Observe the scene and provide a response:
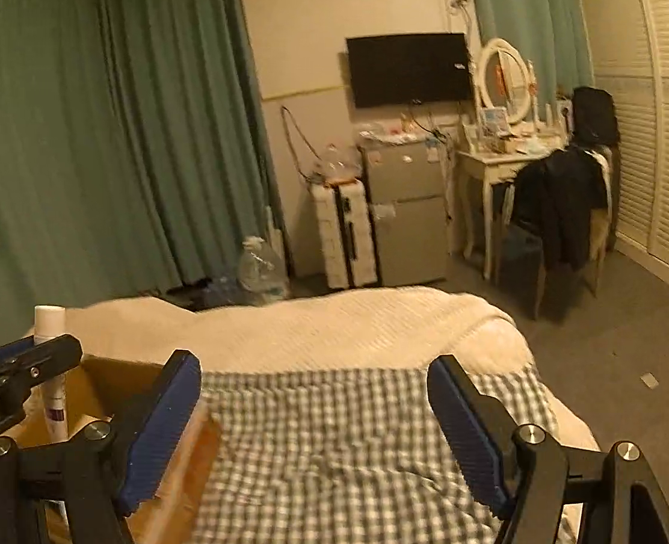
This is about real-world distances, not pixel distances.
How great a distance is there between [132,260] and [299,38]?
5.563 ft

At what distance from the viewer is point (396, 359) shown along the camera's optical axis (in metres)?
0.603

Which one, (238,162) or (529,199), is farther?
(238,162)

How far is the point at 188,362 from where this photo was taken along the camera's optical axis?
111mm

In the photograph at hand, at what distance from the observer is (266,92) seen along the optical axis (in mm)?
1998

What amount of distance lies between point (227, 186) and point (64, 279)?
47.10 inches

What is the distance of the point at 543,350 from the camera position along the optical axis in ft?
4.649

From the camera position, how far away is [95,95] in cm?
168.1

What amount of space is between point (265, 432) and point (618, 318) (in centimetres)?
178.5

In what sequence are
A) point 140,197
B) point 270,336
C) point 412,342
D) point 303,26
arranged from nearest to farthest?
point 412,342, point 270,336, point 303,26, point 140,197

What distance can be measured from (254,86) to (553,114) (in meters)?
1.899

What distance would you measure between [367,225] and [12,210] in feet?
5.550

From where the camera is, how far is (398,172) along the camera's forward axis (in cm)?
183.3

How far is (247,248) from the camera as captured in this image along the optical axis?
6.077 feet

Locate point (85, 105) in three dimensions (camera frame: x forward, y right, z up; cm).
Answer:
(158.6, -139.0, 93.2)

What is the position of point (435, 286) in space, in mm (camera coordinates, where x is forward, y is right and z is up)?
(2077, 577, -86)

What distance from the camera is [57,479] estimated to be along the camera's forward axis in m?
0.060

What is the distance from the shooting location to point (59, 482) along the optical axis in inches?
2.37

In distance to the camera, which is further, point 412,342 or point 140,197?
point 140,197

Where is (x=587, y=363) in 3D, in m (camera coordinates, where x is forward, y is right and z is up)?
(1.271, 1.072, -0.395)

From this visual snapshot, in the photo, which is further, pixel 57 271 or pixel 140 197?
pixel 140 197

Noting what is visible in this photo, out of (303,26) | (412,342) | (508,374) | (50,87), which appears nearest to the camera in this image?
(508,374)

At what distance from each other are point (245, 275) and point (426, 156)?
1120mm
